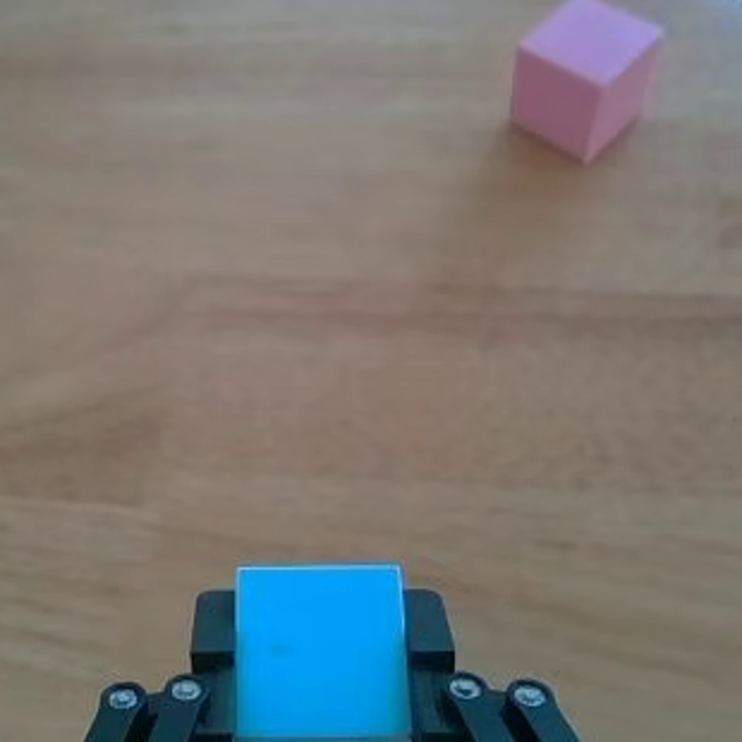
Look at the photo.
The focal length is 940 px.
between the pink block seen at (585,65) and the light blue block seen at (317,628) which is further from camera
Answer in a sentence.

Between the light blue block seen at (317,628) and the pink block seen at (585,65), the one that lies farther from the camera is the pink block.

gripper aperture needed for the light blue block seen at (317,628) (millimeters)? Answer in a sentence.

The light blue block seen at (317,628) has a width of 28 millimeters.

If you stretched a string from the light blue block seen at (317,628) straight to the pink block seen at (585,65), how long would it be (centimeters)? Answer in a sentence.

The Euclidean distance from the light blue block seen at (317,628) to the pink block seen at (585,65) measures 18.8 centimeters.

